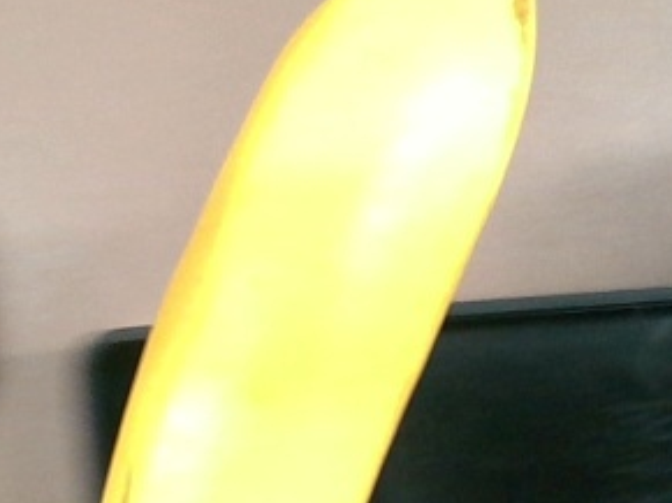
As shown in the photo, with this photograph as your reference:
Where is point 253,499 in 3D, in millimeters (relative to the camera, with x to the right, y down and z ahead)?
(-11, 32, 112)

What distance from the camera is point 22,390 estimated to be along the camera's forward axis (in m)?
0.369

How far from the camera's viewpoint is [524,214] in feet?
1.246

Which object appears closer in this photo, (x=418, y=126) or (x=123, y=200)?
(x=418, y=126)

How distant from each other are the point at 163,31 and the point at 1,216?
10.3 cm

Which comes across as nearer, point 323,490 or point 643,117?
point 323,490

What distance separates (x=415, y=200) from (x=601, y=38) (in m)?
0.299

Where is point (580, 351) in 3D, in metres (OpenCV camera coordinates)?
(0.101, 0.042, 0.380)

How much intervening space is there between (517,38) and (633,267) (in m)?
0.286

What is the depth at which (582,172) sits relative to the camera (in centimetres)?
38.1

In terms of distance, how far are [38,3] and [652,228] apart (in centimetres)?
27.1

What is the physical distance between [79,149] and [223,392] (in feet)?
0.928

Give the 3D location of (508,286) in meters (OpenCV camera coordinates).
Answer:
(0.071, 0.015, 0.380)

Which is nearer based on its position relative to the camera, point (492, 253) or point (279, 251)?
point (279, 251)

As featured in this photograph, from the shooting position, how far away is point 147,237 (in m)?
0.372

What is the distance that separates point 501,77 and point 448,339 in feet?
0.892

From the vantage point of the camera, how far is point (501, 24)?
0.376 feet

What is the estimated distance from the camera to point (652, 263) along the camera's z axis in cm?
38.2

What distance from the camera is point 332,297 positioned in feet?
0.364

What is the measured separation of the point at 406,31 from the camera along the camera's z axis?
0.114 m

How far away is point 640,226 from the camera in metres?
0.382
